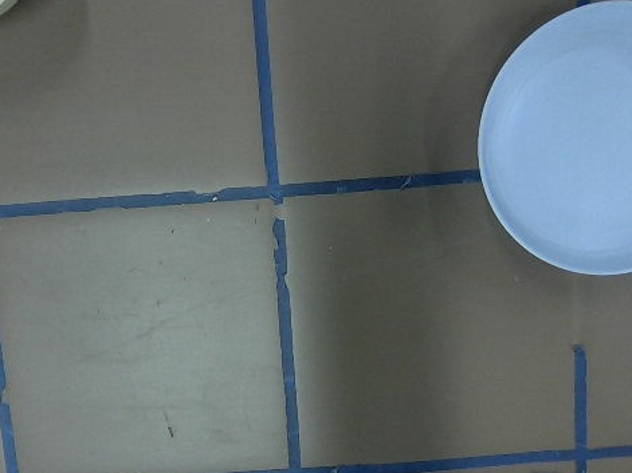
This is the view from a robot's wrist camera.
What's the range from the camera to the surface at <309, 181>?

497 millimetres

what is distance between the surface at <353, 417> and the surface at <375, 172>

205 millimetres

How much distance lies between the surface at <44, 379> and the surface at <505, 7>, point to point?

473 millimetres

